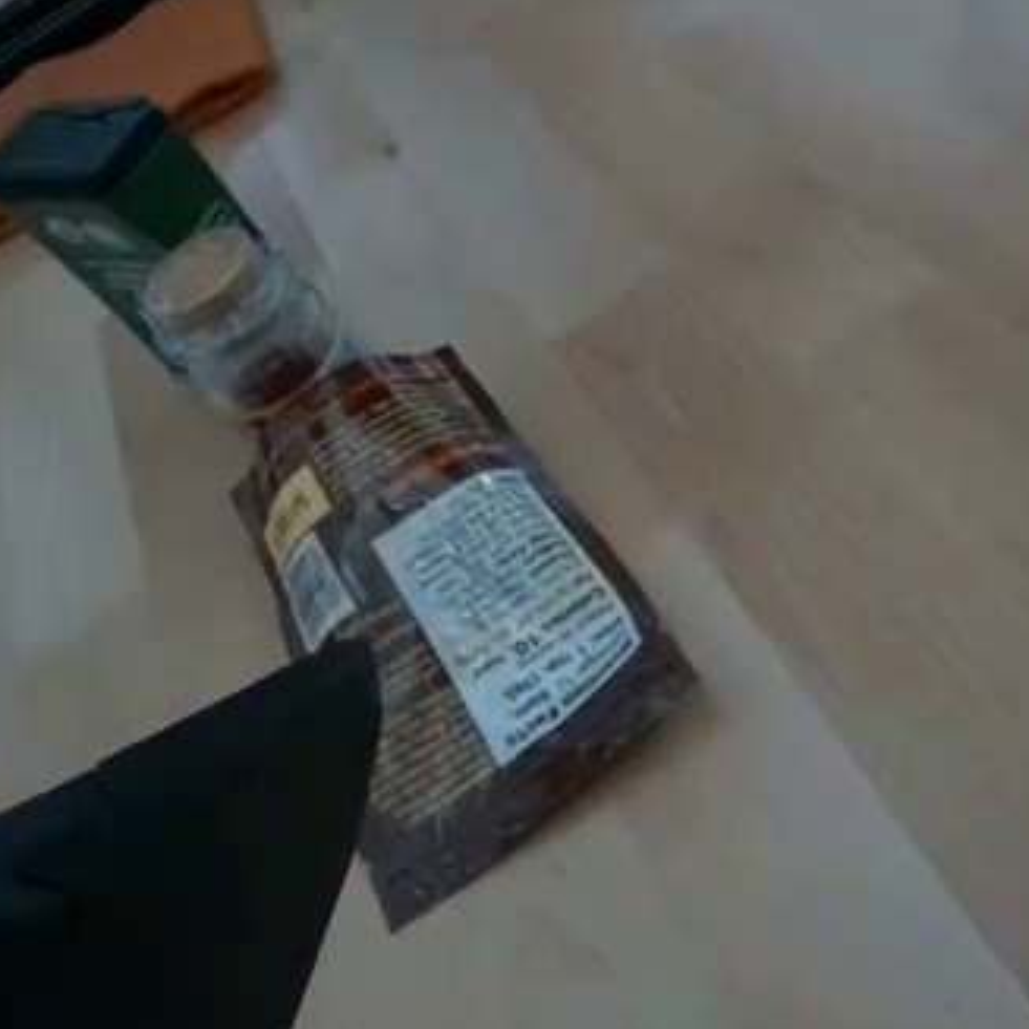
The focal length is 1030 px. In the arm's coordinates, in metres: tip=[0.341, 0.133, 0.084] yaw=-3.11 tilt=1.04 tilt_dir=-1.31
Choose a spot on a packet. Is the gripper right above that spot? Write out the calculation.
Packet: pixel (445, 612)
Going straight down, the gripper lands at: (872, 898)
Gap right in the picture ≈ -0.083 m
Gap up in the picture ≈ 0.068 m
Picture right, in the arm's axes = (cos(yaw), sin(yaw)) = (cos(-3.11), sin(-3.11)) = (-1.000, -0.032)
Picture up, in the arm's axes = (-sin(yaw), cos(yaw)) = (0.032, -1.000)
Move = gap right × picture right + gap up × picture up = -0.083 × (-1.000, -0.032) + 0.068 × (0.032, -1.000) = (0.085, -0.065) m
Goal = tip + move = (0.341, 0.133) + (0.085, -0.065) = (0.426, 0.068) m
Distance to move = √(0.085² + (-0.065)²) = 0.107 m
Lined up (within 0.02 m)? 0.107 ≥ 0.02, so no
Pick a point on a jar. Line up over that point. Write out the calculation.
Jar: pixel (256, 328)
Going straight down, the gripper lands at: (872, 898)
Gap right in the picture ≈ -0.119 m
Gap up in the picture ≈ 0.132 m
Picture right, in the arm's axes = (cos(yaw), sin(yaw)) = (cos(-3.11), sin(-3.11)) = (-1.000, -0.032)
Picture up, in the arm's axes = (-sin(yaw), cos(yaw)) = (0.032, -1.000)
Move = gap right × picture right + gap up × picture up = -0.119 × (-1.000, -0.032) + 0.132 × (0.032, -1.000) = (0.123, -0.128) m
Goal = tip + move = (0.341, 0.133) + (0.123, -0.128) = (0.464, 0.005) m
Distance to move = √(0.123² + (-0.128)²) = 0.178 m
Lined up before the move (within 0.02 m)? 0.178 ≥ 0.02, so no
